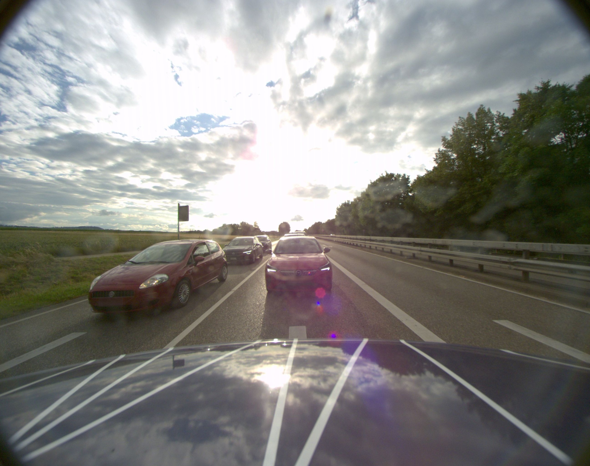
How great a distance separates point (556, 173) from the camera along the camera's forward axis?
40.6 feet

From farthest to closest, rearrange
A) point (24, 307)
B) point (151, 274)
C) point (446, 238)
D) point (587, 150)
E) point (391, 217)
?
point (391, 217)
point (446, 238)
point (587, 150)
point (24, 307)
point (151, 274)

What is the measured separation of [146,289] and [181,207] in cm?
1042

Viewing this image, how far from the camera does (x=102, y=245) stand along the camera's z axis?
16.4 m

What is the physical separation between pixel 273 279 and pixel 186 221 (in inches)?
423

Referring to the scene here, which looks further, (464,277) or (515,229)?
(515,229)

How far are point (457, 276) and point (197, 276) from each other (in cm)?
805

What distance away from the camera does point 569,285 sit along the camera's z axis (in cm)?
429

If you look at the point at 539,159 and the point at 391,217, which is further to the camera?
the point at 391,217

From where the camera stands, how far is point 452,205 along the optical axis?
2261cm

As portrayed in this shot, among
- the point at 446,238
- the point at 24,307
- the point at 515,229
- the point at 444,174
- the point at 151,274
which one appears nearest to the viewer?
the point at 151,274

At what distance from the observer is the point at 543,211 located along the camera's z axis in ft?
49.4

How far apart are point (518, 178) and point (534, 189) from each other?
1172mm

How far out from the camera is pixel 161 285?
4089 mm

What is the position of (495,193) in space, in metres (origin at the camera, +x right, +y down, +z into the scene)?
(16.14, -3.40, 16.75)

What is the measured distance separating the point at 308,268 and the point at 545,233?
21276 millimetres

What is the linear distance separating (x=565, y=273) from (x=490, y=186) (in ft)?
54.3

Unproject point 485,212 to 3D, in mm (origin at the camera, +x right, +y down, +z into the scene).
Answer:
(19368, -2294, 21213)

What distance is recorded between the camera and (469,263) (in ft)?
22.4

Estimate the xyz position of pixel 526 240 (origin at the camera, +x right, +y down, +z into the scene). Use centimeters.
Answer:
(1906, 40, 1712)

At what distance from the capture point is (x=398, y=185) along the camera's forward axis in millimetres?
39517

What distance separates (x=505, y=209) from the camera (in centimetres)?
1674

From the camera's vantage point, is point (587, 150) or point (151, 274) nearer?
point (151, 274)
